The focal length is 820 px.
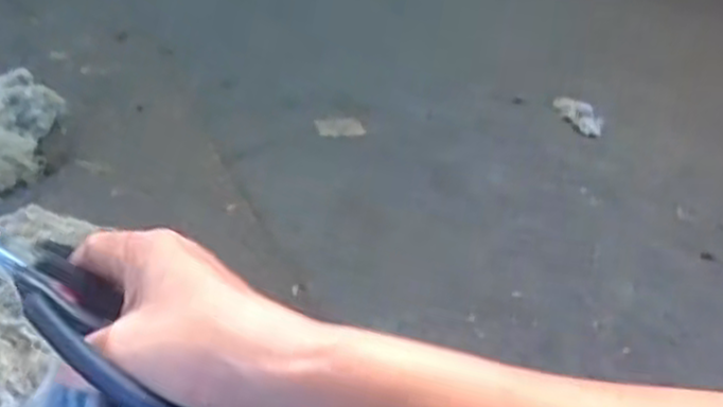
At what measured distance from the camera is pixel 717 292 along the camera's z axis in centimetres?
111.3

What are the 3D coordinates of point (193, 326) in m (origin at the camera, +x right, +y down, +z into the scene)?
(-0.064, 0.047, 0.314)

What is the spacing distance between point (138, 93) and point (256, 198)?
1.108ft

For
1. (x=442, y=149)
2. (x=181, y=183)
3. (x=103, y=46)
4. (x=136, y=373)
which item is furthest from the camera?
(x=103, y=46)

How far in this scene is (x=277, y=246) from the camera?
113.5 cm

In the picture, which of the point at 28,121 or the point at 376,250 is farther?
the point at 28,121

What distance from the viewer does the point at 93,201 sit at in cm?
120.0

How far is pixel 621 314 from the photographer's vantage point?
3.539ft

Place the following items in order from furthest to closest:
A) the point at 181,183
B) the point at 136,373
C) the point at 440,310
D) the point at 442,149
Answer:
the point at 442,149
the point at 181,183
the point at 440,310
the point at 136,373

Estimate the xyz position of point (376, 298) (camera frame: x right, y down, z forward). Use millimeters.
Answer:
(20, 125, 1086)

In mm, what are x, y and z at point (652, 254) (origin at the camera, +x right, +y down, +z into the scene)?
(411, 73, 1160)

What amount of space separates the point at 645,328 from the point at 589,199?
9.59 inches

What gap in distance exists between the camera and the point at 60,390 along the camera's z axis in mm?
343

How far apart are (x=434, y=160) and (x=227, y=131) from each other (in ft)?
1.097

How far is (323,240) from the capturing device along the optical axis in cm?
115.3

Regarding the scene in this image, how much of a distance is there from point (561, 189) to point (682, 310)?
10.28 inches

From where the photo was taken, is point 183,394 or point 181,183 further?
point 181,183

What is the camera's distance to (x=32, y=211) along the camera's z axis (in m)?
1.048

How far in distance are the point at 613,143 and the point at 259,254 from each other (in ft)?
2.097

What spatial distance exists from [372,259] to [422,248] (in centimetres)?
7.3

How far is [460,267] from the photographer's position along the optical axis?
3.684ft

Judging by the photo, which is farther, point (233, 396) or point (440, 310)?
point (440, 310)

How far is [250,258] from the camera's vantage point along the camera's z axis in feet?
3.623
